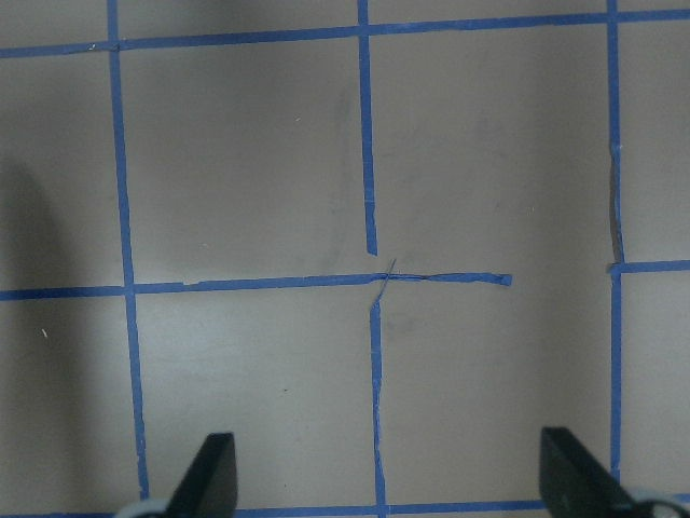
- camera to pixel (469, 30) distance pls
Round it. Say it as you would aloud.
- Forty-eight centimetres.
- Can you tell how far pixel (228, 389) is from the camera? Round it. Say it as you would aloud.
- Fifty-one centimetres.
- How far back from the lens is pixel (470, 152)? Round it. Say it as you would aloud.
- Forty-eight centimetres.
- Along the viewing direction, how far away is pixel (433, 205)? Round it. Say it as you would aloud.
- Forty-nine centimetres.
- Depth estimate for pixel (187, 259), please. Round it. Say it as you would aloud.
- Fifty centimetres.
